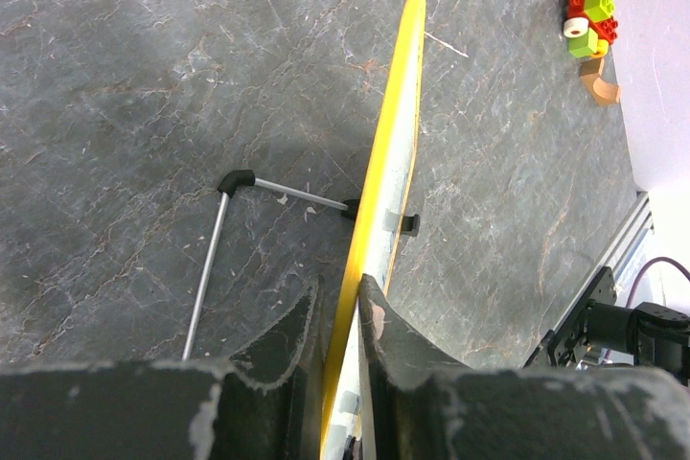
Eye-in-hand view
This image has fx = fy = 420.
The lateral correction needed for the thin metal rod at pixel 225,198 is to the left.
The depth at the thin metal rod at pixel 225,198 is 28cm.
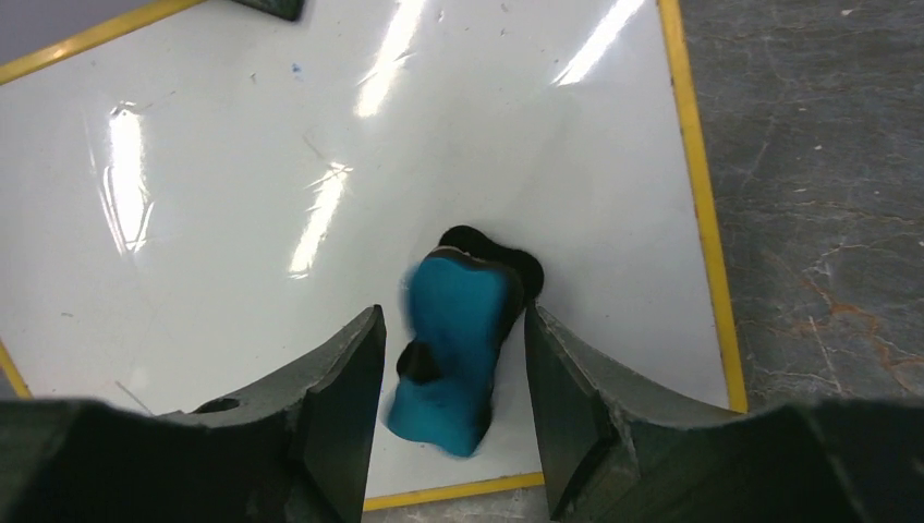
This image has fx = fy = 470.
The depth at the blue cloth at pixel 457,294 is 14cm.
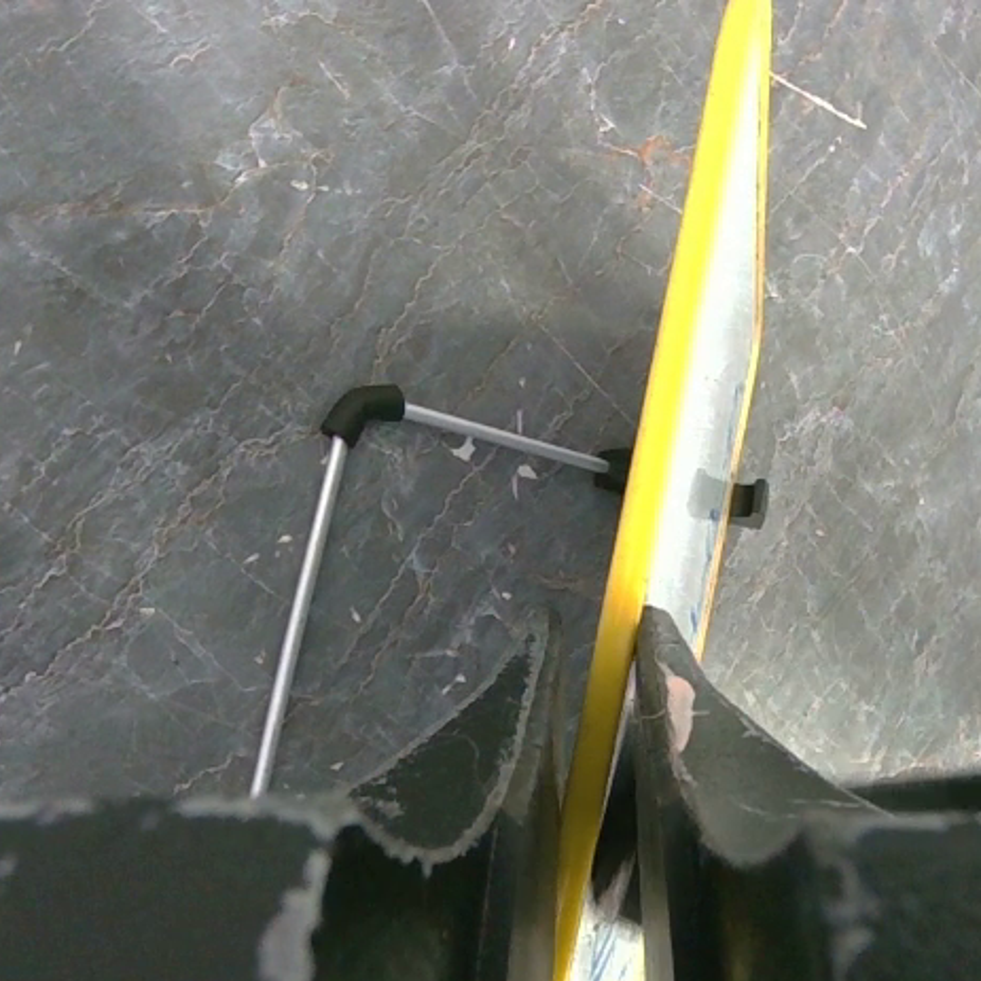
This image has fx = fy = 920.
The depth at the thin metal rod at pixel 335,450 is 27cm.
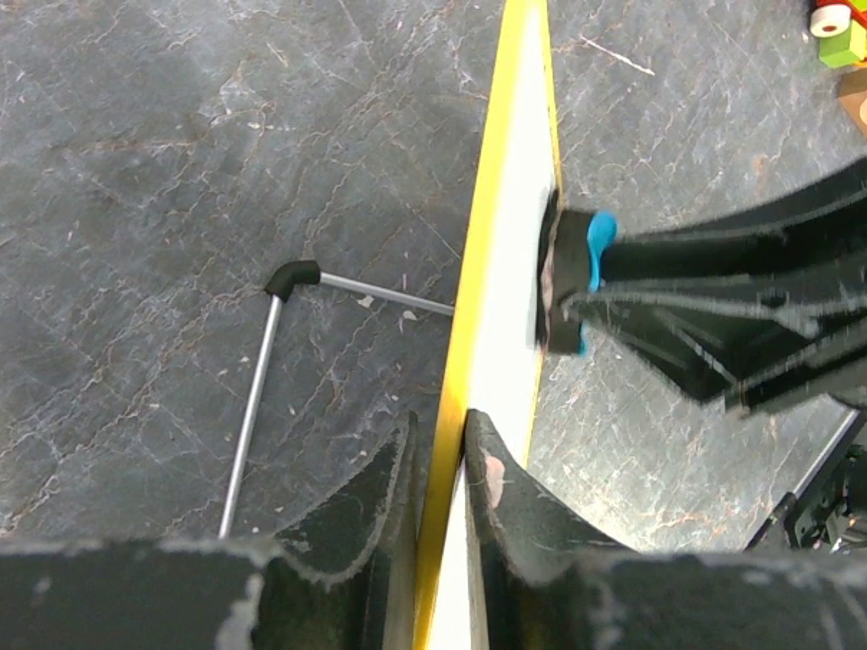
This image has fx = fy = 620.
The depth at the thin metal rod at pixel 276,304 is 28cm.
